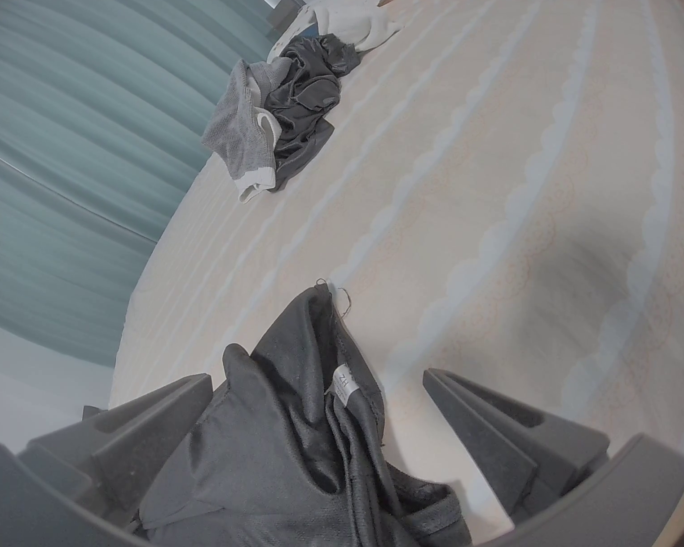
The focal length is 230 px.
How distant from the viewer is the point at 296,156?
26.9cm

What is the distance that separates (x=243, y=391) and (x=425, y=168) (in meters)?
0.23

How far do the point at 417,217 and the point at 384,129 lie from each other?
0.12m

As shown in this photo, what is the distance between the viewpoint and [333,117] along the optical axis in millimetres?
289

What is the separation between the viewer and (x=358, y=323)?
154mm

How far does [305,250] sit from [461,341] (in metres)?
0.15

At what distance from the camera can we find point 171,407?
59 mm

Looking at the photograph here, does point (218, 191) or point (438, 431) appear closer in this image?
point (438, 431)

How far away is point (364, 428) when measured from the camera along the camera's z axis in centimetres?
11.1

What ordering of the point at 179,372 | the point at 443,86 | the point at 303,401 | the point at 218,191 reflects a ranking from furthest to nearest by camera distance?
1. the point at 218,191
2. the point at 179,372
3. the point at 443,86
4. the point at 303,401

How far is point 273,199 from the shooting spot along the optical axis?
0.30 meters

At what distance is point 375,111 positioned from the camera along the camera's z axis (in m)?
0.23

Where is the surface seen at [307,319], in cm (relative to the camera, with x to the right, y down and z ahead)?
(-2.3, 3.1, 15.6)

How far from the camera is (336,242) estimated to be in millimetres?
194

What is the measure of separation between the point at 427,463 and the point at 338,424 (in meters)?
0.05

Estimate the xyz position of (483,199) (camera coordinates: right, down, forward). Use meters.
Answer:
(0.088, -0.044, 0.130)

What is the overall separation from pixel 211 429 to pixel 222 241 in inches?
11.37

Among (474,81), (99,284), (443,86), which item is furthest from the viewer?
(99,284)

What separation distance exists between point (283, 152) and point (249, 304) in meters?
0.20

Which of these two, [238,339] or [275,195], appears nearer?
[238,339]

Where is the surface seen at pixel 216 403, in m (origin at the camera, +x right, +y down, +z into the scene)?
(-0.120, 0.131, 0.193)

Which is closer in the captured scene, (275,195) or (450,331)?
(450,331)

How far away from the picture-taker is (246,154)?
30.9cm
